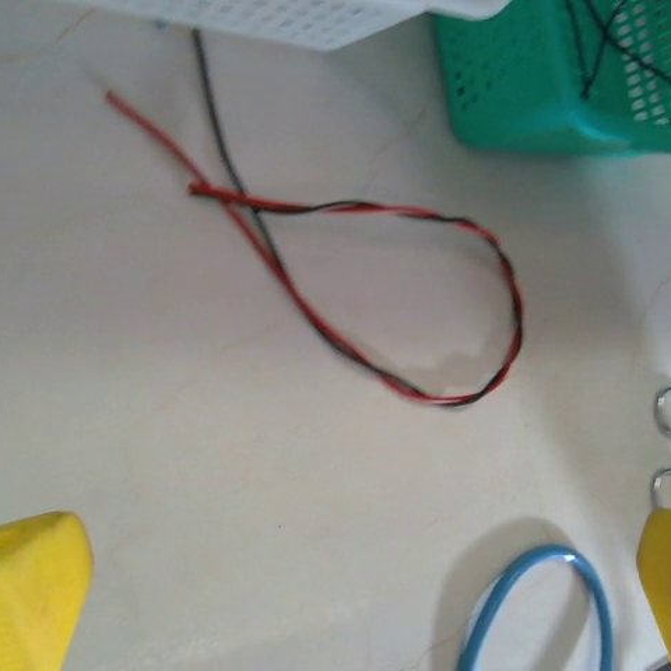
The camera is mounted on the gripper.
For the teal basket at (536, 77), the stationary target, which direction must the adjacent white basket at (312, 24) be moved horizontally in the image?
Right
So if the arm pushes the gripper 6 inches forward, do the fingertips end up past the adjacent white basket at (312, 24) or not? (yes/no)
No
